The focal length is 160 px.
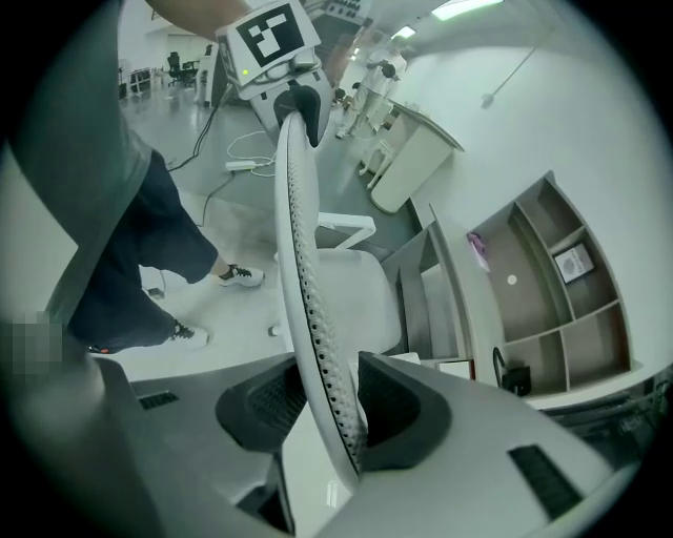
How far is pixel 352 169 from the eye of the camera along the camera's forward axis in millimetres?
1459

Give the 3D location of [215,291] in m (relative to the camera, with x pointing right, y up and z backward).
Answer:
(-0.700, -0.119, -0.785)

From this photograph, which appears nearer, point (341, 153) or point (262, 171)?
point (262, 171)

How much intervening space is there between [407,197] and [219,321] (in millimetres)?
1594

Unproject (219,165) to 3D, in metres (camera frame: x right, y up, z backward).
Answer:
(-0.810, 0.735, -0.831)

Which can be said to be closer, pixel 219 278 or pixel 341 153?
pixel 219 278

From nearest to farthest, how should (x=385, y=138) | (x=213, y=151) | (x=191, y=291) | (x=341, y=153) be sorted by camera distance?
(x=191, y=291)
(x=213, y=151)
(x=385, y=138)
(x=341, y=153)

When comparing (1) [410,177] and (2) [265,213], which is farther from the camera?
(1) [410,177]

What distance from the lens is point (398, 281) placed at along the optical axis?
1.292 meters

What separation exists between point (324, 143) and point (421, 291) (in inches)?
73.38

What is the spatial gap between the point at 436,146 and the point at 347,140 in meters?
1.603

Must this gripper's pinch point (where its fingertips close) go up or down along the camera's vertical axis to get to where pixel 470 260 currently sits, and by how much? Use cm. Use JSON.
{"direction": "up", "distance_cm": 10.6}

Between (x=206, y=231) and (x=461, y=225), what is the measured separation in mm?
1655

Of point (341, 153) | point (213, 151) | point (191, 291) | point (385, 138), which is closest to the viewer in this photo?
point (191, 291)

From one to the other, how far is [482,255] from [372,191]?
3.245 feet

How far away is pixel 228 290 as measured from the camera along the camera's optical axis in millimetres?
822

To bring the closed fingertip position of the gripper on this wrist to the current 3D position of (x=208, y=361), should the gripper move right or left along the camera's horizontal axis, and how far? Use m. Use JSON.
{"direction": "left", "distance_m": 0.651}

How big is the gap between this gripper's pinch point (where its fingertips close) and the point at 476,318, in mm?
626

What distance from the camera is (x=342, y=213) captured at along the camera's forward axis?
1085mm

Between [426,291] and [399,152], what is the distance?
109.1 centimetres

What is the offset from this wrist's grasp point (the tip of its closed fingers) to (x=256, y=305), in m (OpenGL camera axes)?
(-0.458, -0.147, -0.749)

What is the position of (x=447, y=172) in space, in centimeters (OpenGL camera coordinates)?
(96.7, 85.3, -107.4)

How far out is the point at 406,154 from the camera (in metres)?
0.944

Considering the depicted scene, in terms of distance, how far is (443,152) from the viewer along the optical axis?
2.628 feet

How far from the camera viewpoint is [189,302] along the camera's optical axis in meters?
0.696

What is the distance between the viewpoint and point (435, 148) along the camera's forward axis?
794 mm

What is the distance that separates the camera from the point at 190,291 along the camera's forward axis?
72.0 centimetres
